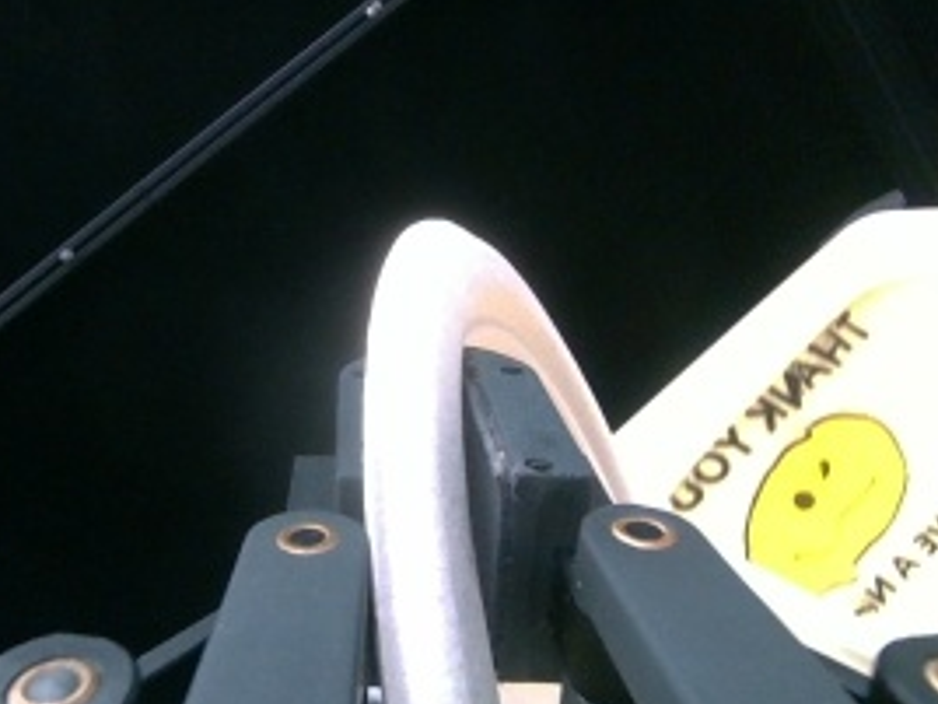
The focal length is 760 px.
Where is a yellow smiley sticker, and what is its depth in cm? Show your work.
Location: (831, 488)
Opposite edges: (772, 469), (888, 527)
Apparent span = sqrt((888 - 772)^2 + (527 - 469)^2) = 130 px
Actual span: about 5.7 cm
Distance from the camera = focal length * actual span / apparent span = 760 * 5.7 / 130 = 33.3 cm
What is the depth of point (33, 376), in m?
1.22
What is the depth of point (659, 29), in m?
1.36
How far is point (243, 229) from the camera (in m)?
1.25
